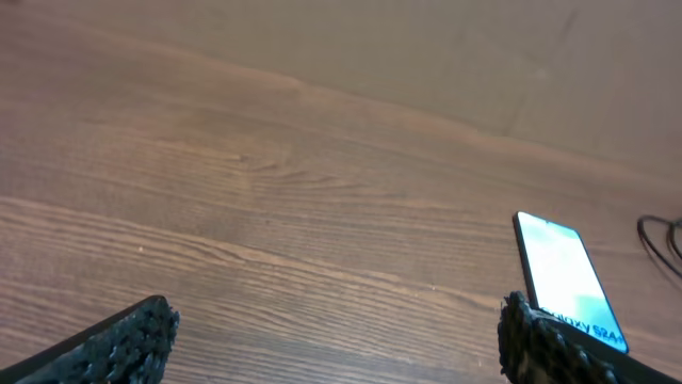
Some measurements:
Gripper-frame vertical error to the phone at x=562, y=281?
153 mm down
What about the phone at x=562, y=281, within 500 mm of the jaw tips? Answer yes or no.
Yes
